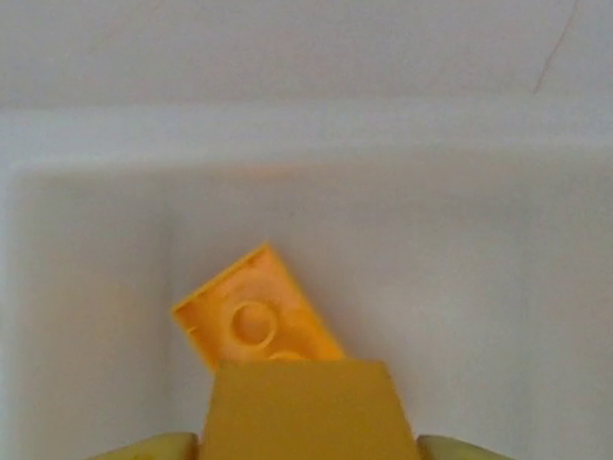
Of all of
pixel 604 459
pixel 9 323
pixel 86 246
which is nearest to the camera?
pixel 9 323

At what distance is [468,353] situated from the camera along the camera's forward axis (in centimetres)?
16.3

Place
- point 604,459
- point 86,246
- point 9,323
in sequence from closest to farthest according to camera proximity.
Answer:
point 9,323
point 86,246
point 604,459

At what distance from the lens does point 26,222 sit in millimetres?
101

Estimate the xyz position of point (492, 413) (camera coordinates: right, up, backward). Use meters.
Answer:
(0.051, -0.050, -0.162)

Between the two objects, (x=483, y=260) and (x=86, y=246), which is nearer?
(x=86, y=246)

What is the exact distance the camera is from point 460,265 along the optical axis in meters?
0.165

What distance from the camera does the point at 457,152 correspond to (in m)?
0.094

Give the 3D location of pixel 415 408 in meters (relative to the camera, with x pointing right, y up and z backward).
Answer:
(0.030, -0.049, -0.164)

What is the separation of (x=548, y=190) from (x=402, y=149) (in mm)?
87

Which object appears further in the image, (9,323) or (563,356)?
(563,356)

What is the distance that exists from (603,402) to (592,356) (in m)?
0.013

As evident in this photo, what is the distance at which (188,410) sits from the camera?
170 millimetres

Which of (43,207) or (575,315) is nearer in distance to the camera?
(43,207)

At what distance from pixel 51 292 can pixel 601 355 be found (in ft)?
0.456

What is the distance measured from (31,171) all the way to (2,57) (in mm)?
107

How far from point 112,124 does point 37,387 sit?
48 millimetres

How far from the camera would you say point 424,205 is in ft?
0.546

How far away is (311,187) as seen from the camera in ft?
0.555

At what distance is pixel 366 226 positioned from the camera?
0.168m

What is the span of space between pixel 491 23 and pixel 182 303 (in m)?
0.114

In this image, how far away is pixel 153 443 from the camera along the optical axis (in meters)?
0.085

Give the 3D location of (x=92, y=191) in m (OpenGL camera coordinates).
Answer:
(-0.041, 0.007, -0.115)
